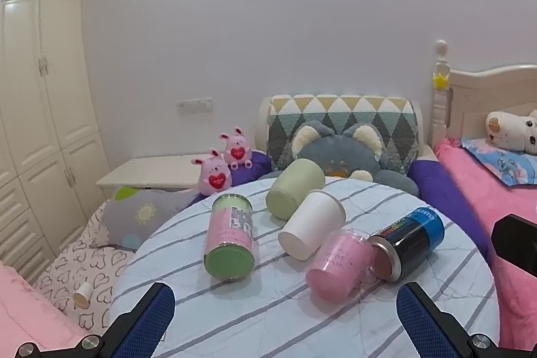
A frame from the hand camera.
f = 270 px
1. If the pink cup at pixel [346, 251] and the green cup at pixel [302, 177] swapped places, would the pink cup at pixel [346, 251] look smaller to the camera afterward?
yes
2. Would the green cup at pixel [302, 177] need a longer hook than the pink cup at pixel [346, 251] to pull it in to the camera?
yes
